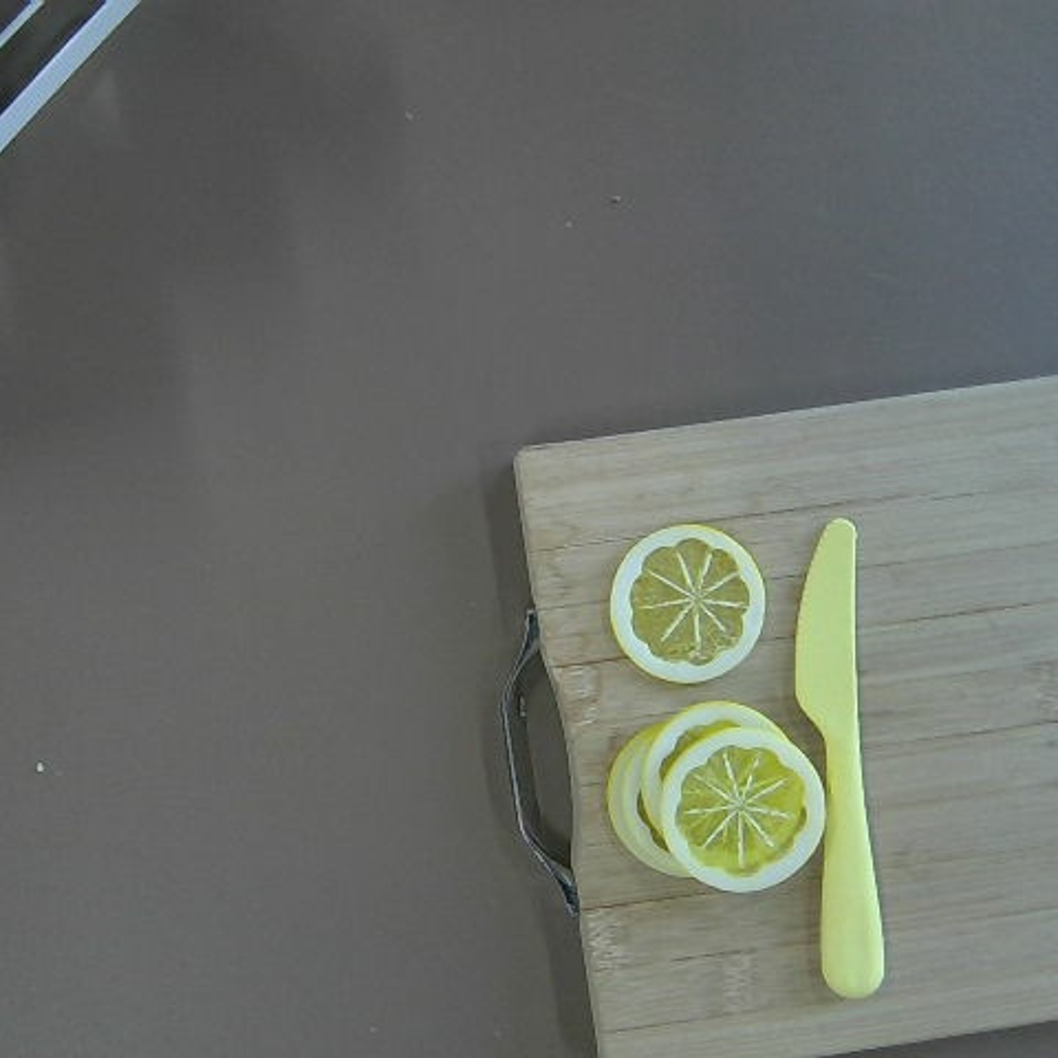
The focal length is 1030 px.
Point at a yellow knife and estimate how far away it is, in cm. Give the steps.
Pixel: (834, 759)
Edges: (820, 533), (851, 997)
Size in pixels = sqrt((851 - 820)**2 + (997 - 533)**2) = 465 px
Physical size ~ 16.8 cm
Depth = focal length * physical size / size in pixels = 1030 * 16.8 / 465 = 37.2 cm
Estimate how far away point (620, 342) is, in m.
0.41
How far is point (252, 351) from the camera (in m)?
0.41
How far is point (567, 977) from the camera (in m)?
0.39
